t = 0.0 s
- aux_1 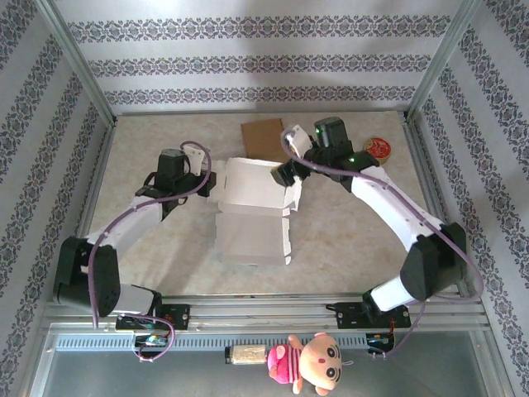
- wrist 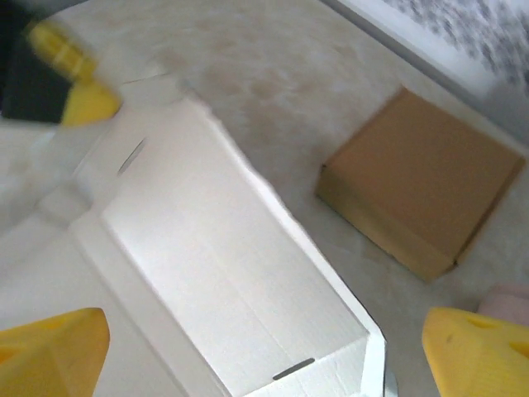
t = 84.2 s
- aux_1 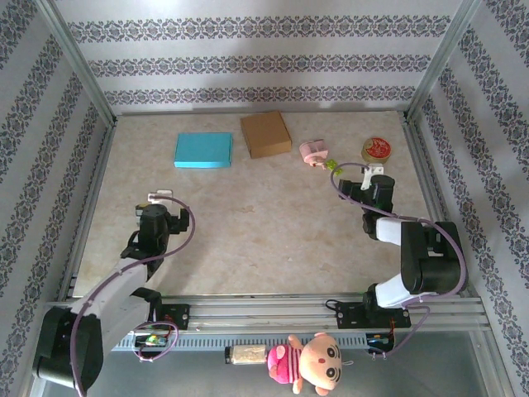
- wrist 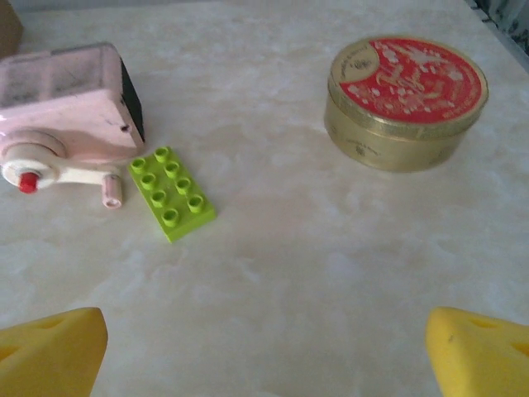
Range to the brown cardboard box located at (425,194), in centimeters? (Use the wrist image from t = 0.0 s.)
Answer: 30.9 cm
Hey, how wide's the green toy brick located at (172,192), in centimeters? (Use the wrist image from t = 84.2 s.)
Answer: 3.1 cm
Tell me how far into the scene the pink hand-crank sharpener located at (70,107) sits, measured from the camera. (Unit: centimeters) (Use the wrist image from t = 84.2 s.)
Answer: 18.0 cm
